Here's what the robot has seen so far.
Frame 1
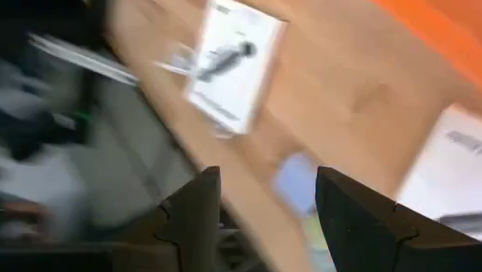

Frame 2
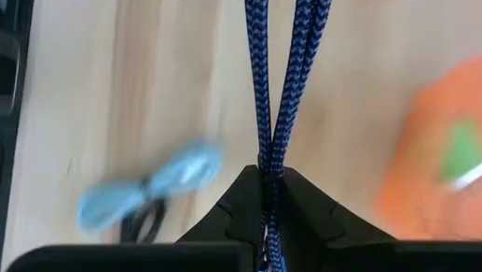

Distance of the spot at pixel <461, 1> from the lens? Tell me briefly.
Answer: About 0.215 m.
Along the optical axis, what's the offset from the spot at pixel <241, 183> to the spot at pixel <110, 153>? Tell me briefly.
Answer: Roughly 0.133 m.
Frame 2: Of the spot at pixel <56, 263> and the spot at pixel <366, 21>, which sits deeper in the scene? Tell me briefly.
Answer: The spot at pixel <366, 21>.
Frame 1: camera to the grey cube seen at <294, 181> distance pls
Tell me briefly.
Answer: Roughly 0.282 m from the viewpoint.
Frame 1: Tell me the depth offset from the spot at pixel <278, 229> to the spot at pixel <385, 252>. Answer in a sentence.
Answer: Depth difference is -0.252 m.
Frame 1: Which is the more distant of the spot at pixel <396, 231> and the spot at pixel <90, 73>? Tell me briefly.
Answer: the spot at pixel <90, 73>
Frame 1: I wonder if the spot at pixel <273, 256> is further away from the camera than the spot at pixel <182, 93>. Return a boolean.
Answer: false
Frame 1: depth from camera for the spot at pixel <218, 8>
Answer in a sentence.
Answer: Its depth is about 0.289 m.
